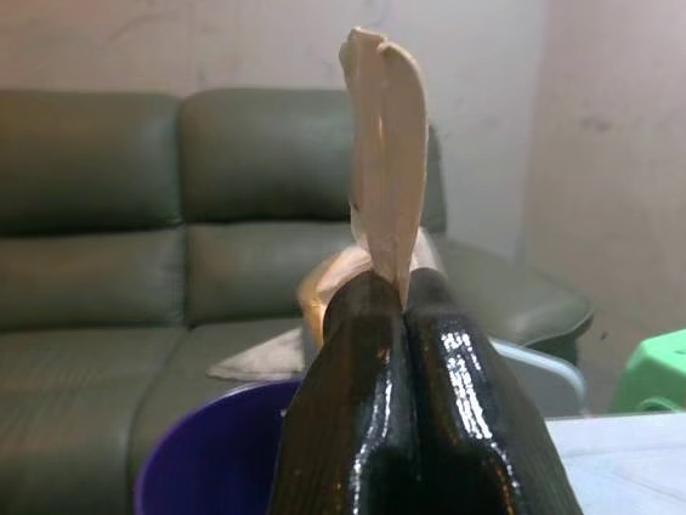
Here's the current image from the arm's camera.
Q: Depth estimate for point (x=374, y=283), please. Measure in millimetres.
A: About 81mm from the camera.
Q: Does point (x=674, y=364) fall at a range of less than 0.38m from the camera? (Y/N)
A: N
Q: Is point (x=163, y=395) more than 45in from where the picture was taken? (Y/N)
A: N
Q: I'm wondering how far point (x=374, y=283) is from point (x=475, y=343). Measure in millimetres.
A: The distance is about 20mm.
